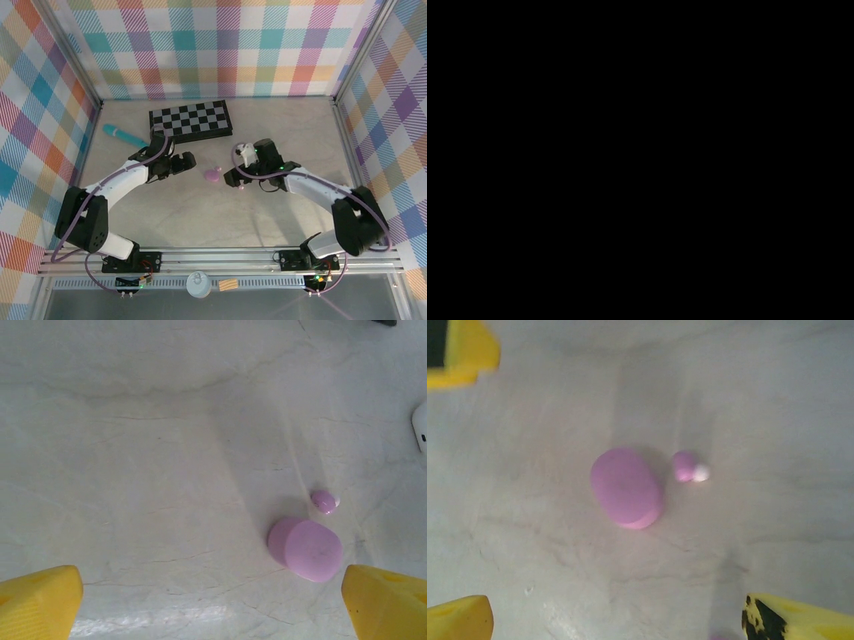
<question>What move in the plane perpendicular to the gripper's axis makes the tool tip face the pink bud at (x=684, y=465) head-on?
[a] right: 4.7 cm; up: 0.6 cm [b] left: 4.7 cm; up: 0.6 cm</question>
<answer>a</answer>
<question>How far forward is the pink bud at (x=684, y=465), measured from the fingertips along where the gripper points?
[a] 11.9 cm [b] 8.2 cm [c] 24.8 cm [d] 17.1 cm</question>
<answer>a</answer>
